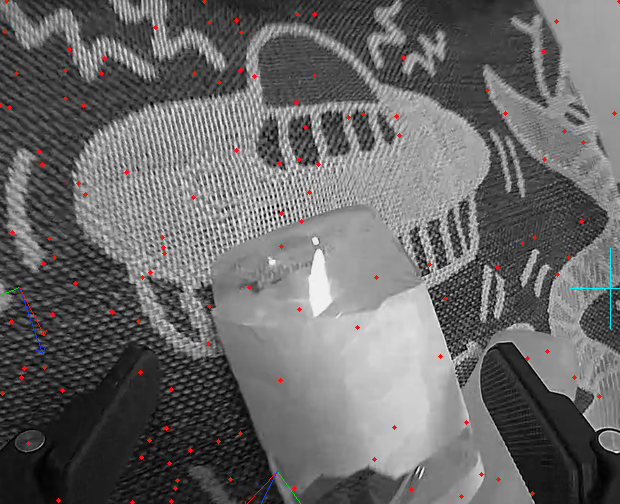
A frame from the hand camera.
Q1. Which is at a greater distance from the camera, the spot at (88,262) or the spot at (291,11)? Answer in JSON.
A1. {"value": "spot at (291,11)"}

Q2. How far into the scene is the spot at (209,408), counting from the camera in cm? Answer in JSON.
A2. {"value_cm": 14.9}

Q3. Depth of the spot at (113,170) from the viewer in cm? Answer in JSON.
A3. {"value_cm": 14.4}

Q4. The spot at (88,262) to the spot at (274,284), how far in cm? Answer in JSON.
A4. {"value_cm": 6.7}

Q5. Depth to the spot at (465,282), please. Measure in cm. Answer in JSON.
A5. {"value_cm": 22.3}

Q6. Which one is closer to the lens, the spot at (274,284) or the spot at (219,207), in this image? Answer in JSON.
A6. {"value": "spot at (274,284)"}

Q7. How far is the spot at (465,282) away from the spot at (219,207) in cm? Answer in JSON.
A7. {"value_cm": 13.5}

